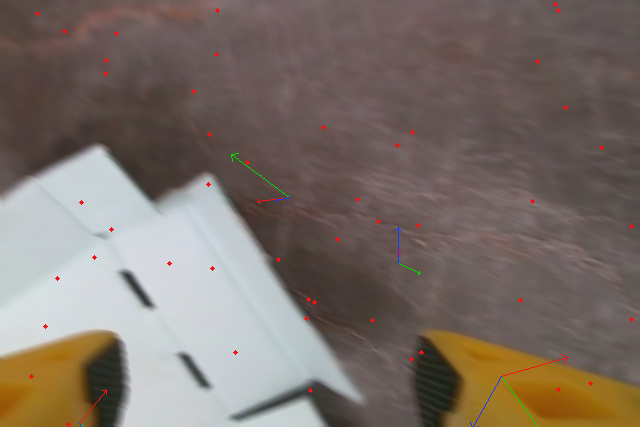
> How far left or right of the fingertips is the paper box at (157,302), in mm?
The side-to-side move that centers the gripper on the paper box at (157,302) is 48 mm to the left.
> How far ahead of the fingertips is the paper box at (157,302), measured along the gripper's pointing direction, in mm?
Along where the gripper points, the separation between its tips and the paper box at (157,302) is 89 mm.
